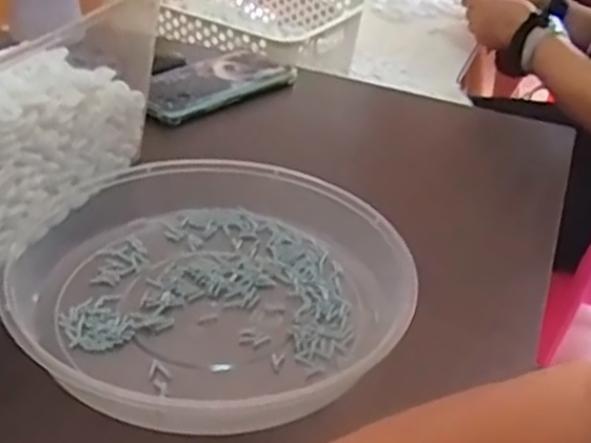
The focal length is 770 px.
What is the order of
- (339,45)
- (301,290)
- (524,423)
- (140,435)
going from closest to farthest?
1. (524,423)
2. (140,435)
3. (301,290)
4. (339,45)

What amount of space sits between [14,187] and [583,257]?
780mm

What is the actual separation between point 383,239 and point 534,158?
319mm

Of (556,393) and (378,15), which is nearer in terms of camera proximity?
(556,393)

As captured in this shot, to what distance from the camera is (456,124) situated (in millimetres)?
765

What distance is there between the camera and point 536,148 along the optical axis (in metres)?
0.746

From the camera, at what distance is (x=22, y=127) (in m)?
0.448

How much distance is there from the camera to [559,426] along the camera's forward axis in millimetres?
299

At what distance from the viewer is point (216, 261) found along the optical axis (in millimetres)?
505

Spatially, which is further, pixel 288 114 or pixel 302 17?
pixel 302 17

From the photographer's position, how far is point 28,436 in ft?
1.239

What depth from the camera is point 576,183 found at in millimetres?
1008

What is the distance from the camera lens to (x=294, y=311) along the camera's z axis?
0.466 metres

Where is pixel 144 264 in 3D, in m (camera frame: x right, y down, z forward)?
(-0.098, 0.028, 0.500)

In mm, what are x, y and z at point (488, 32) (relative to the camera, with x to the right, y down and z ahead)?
(289, -284, 1146)

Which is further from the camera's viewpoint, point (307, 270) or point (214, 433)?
point (307, 270)

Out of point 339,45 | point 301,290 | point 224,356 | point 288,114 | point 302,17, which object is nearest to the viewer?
point 224,356

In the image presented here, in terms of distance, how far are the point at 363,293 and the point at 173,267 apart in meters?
0.125

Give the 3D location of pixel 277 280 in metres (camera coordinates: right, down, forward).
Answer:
(-0.011, 0.038, 0.492)

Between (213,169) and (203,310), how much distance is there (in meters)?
0.124

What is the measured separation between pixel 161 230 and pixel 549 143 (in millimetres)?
405

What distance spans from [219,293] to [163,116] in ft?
0.825

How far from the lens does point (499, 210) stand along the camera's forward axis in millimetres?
803
